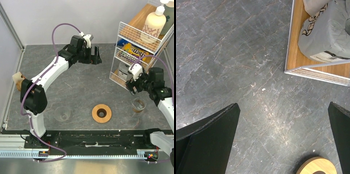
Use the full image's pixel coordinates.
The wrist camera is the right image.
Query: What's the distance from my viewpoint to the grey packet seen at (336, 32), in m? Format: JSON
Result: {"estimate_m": 0.252}
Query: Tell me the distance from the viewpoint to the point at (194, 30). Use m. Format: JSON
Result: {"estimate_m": 0.310}
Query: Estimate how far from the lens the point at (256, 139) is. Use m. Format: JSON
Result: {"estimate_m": 0.341}
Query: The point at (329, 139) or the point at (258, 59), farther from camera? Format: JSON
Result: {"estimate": "point at (329, 139)"}
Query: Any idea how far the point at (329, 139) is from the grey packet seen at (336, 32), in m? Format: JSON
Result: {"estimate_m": 0.280}
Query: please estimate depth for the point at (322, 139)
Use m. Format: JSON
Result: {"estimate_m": 0.389}
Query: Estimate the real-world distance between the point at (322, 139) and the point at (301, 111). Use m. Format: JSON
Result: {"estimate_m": 0.099}
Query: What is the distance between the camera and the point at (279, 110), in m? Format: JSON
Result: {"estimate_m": 0.356}
